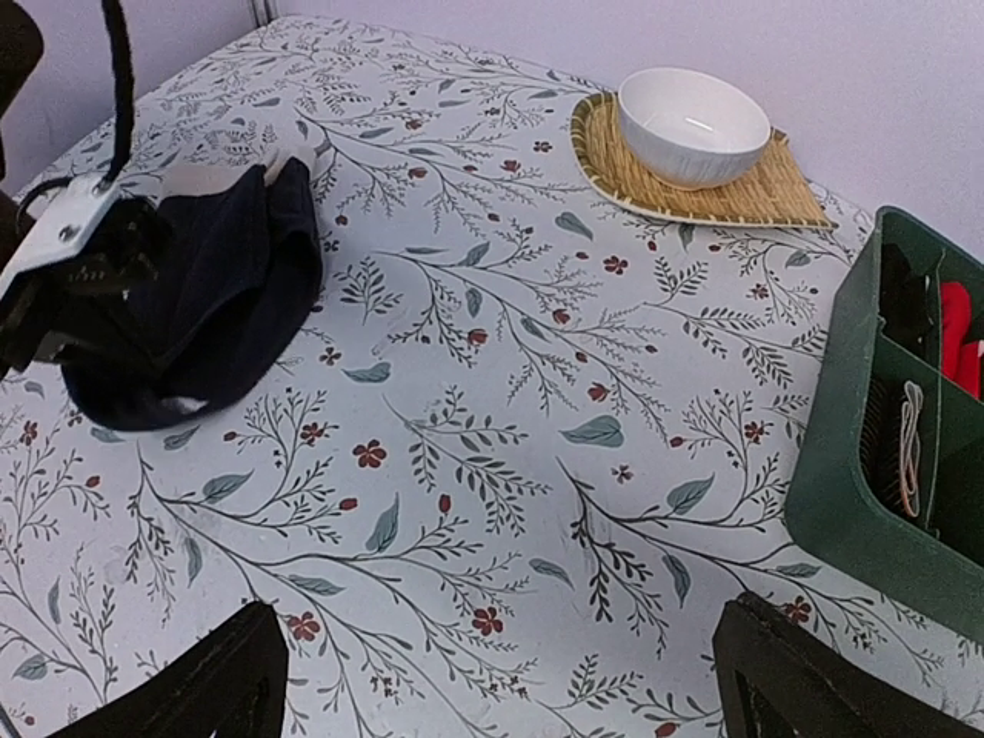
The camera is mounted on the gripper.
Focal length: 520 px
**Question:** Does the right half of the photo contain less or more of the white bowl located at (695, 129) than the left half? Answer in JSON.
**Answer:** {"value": "more"}

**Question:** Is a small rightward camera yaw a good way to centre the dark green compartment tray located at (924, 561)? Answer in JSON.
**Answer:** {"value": "yes"}

